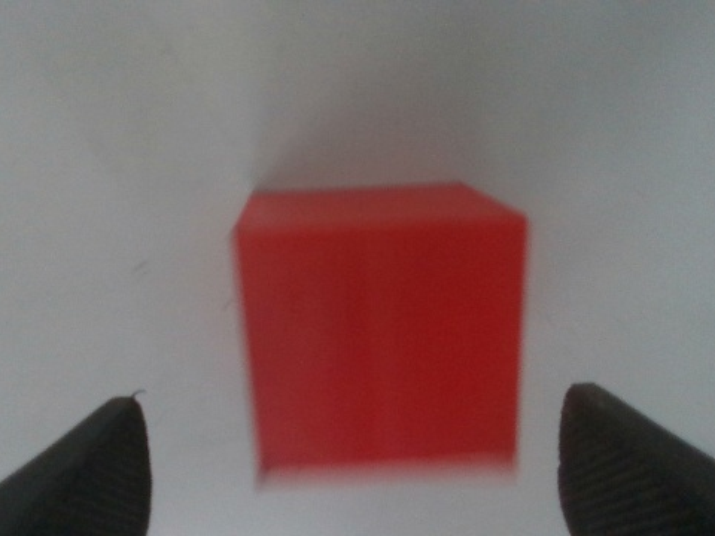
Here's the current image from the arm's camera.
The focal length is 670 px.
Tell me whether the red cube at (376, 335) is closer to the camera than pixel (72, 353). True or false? True
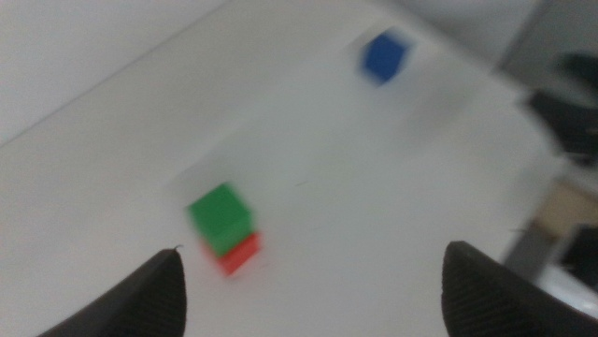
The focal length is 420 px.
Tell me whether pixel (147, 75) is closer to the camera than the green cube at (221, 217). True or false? False
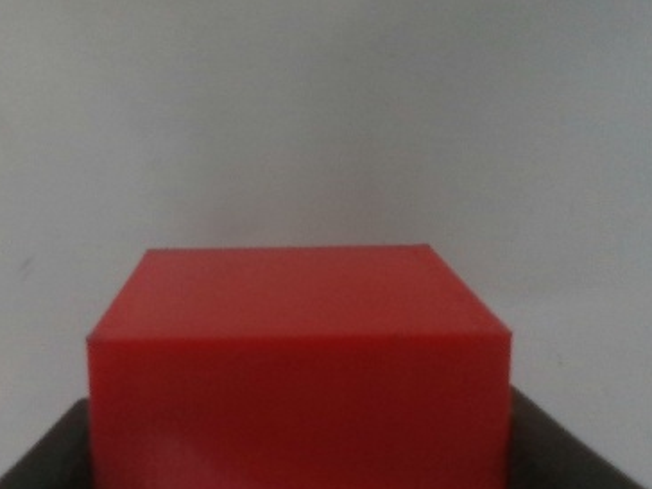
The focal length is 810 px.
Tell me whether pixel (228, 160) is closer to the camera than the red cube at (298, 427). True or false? False
